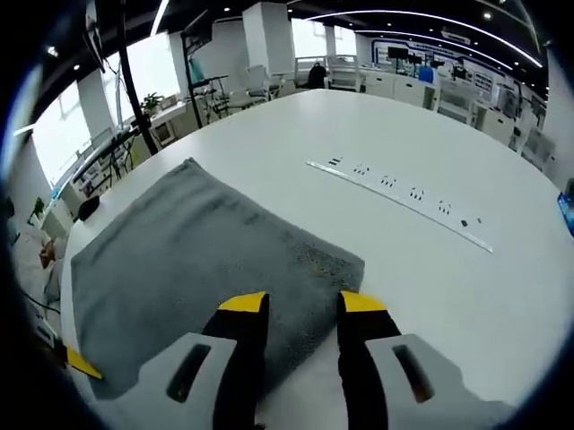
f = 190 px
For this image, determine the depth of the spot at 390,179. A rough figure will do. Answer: Roughly 23cm from the viewpoint.
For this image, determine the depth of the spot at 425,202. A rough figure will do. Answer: Roughly 19cm from the viewpoint.
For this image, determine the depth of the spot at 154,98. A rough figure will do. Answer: Roughly 189cm from the viewpoint.
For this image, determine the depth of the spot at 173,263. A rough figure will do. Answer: Roughly 17cm from the viewpoint.
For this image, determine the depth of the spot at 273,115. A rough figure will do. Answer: Roughly 49cm from the viewpoint.
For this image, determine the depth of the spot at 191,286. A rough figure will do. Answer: Roughly 15cm from the viewpoint.
